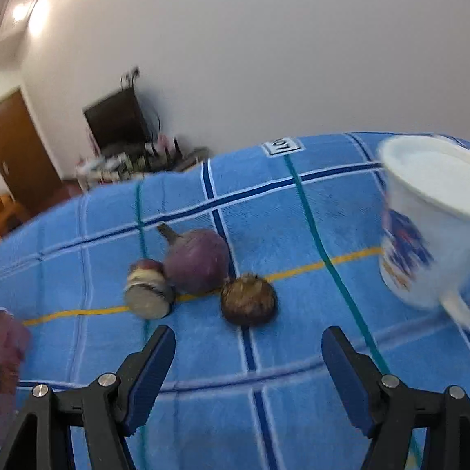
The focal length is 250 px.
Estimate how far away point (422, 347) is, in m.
0.130
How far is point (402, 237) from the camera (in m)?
0.129
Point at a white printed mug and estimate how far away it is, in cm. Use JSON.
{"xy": [444, 227], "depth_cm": 9.7}
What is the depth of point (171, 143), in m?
1.334
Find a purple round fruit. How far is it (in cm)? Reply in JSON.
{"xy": [197, 260], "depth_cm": 17.5}
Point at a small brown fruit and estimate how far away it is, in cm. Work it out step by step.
Pixel: (249, 301)
Edge pixels: (220, 304), (276, 296)
Apparent span = sqrt((276 - 220)^2 + (304 - 296)^2) = 57 px
Actual span: about 3.9 cm
Depth = focal length * actual span / apparent span = 250 * 3.9 / 57 = 17.1 cm
